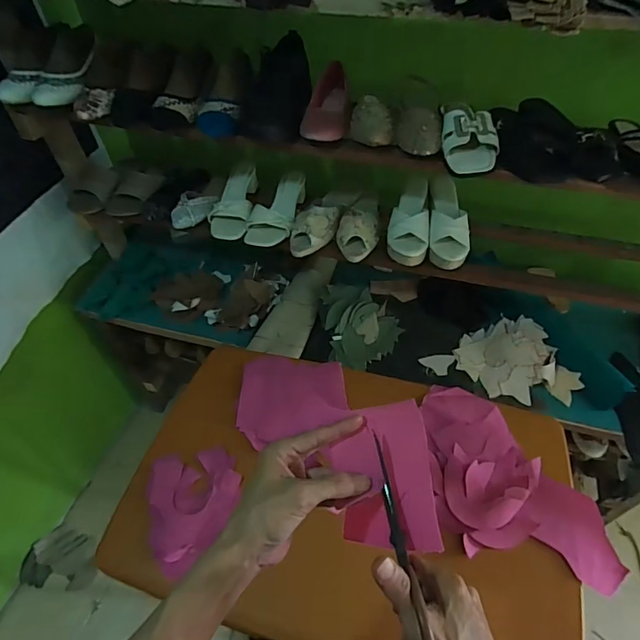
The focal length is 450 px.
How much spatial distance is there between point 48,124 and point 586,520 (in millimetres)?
1243

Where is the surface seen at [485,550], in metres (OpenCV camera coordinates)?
(0.259, 0.360, 0.697)

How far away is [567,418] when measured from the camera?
3.246ft

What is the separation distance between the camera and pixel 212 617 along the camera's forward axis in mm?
359

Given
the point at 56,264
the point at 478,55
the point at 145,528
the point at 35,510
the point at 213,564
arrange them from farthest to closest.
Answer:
the point at 35,510
the point at 56,264
the point at 478,55
the point at 145,528
the point at 213,564

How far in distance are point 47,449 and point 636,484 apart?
65.19 inches

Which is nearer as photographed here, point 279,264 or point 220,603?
point 220,603

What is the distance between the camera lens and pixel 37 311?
117.4 cm

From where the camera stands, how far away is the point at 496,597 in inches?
26.18

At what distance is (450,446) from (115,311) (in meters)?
0.926

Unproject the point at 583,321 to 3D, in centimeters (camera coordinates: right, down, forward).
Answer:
(65.1, 0.3, 110.0)

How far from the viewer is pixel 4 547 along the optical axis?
127.3cm

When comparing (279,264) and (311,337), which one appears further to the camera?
(279,264)

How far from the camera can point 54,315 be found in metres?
1.228

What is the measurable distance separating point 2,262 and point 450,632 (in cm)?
116.0

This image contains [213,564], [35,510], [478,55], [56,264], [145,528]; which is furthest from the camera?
[35,510]

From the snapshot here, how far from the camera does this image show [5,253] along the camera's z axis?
41.63 inches

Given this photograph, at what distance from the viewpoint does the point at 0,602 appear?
4.241 feet

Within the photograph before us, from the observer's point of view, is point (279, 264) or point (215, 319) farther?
point (279, 264)

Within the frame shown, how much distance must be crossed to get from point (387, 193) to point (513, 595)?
0.810 metres

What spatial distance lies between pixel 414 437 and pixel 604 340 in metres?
0.910

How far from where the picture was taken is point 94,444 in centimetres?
148.3

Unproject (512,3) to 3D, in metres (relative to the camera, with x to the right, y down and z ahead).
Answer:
(0.235, -0.386, 0.545)
